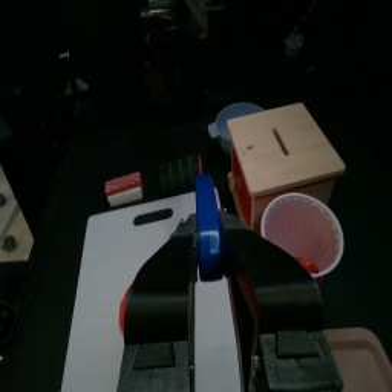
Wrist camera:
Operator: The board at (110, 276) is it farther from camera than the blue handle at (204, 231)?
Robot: yes
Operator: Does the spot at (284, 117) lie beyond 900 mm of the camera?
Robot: no
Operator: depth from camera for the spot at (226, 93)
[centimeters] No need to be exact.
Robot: 69 cm
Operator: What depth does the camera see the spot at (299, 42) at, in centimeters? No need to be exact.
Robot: 77 cm
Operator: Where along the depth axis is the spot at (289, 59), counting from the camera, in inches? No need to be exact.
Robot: 30 in
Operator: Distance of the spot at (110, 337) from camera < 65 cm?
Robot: yes
